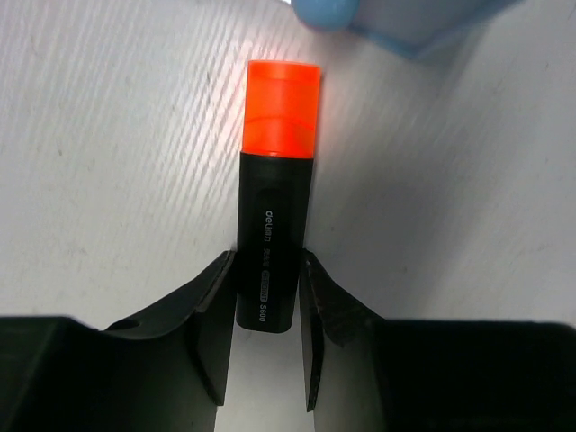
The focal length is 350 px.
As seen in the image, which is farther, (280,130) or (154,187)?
(154,187)

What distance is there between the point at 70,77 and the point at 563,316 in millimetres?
227

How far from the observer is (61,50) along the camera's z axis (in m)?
0.136

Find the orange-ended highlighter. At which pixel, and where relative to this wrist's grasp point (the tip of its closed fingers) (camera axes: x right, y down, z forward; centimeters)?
[272,226], offset (0.2, -1.4, -1.8)

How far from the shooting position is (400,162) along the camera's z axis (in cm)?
13.9

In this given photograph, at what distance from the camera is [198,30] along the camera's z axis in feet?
0.431

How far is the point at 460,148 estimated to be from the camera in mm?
136

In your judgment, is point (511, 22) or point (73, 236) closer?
point (511, 22)

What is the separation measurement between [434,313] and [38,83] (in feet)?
0.625

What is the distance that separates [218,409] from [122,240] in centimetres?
8.9

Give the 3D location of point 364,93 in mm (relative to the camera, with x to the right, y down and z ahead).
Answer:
(32, -48, 133)

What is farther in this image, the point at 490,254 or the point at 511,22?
the point at 490,254

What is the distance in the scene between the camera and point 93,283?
0.160m

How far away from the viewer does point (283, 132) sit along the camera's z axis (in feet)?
0.399

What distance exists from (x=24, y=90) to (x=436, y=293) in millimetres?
190

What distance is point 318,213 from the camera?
14.6cm

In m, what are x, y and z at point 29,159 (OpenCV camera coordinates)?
(-0.107, -0.025, 0.148)

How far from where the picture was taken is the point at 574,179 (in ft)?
0.447
